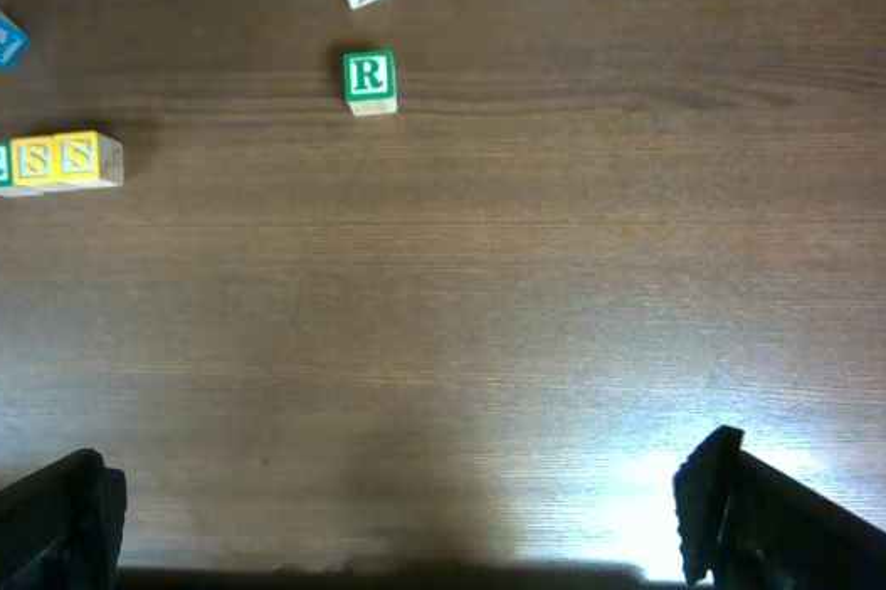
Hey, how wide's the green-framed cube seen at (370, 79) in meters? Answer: 0.031
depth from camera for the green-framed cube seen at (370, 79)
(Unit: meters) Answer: 0.338
